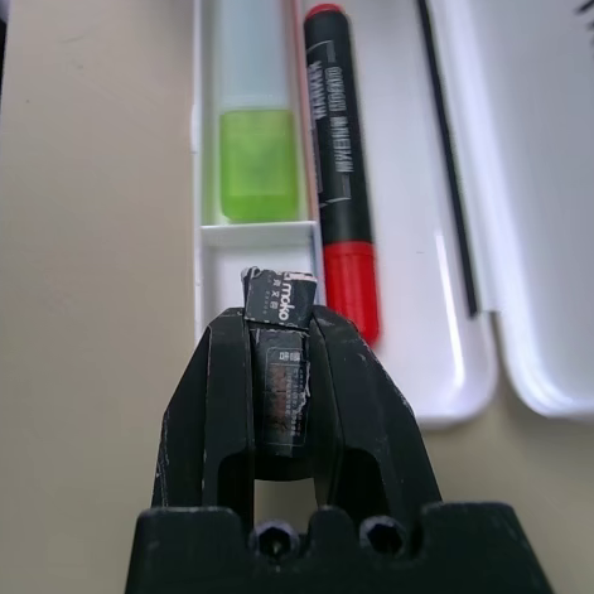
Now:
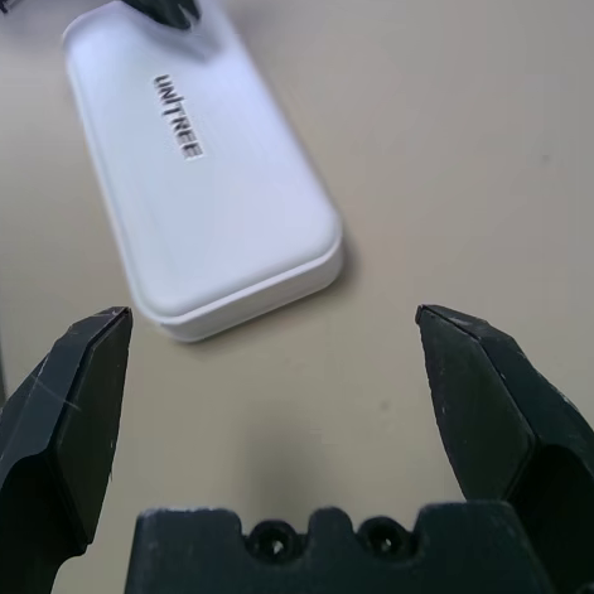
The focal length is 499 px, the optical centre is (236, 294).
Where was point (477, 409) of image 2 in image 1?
on the gripper
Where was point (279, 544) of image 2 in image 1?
on the gripper
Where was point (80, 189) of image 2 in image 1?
[143, 151]
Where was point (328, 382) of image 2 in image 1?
hidden
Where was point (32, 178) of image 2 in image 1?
[81, 109]
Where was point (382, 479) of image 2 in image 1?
out of view
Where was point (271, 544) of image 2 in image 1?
on the gripper
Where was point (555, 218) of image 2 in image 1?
out of view
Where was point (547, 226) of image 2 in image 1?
out of view
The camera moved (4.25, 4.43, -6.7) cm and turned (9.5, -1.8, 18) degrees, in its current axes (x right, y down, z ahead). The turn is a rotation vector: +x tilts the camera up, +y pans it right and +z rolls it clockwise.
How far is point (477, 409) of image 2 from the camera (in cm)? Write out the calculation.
Match in image 1: it moves with the camera, so can't triangulate
Depth by eye ≈ 9.2 cm
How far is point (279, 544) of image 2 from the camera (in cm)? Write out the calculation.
Match in image 1: it moves with the camera, so can't triangulate
Depth by eye ≈ 6.1 cm
